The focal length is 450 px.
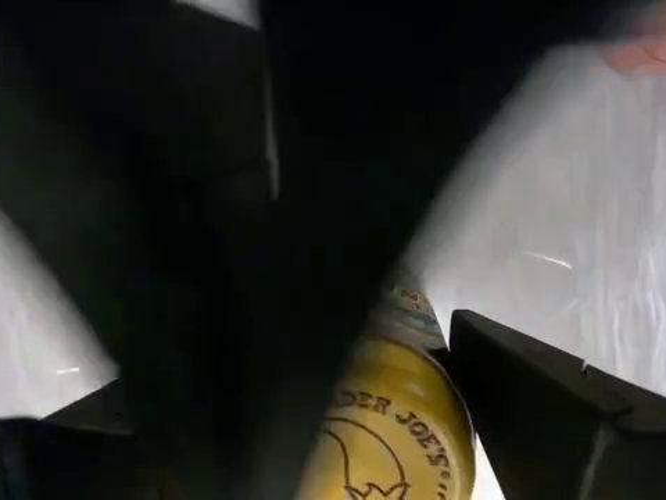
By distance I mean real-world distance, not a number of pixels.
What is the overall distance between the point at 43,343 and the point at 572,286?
0.811 ft

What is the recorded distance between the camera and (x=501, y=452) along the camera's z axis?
85 millimetres

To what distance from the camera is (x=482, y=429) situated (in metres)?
0.092

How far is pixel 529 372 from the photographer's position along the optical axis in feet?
0.249

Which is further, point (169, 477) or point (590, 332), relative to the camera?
point (590, 332)

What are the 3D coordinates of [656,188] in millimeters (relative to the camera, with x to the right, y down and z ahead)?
(127, -24, 181)

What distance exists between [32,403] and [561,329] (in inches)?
10.11

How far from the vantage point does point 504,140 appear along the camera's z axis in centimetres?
18.4

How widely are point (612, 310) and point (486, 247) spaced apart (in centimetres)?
5.7

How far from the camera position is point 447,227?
19.1cm

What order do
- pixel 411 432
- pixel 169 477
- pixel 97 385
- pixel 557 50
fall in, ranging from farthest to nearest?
pixel 97 385 → pixel 557 50 → pixel 411 432 → pixel 169 477

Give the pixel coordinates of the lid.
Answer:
(391,431)

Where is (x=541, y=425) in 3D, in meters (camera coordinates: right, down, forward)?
(0.033, 0.028, 0.073)

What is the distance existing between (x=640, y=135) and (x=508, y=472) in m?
0.155

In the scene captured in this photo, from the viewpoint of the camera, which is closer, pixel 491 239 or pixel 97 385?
pixel 491 239

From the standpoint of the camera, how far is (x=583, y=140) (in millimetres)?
181

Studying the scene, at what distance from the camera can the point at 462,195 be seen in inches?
7.42

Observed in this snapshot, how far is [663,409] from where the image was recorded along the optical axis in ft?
0.207
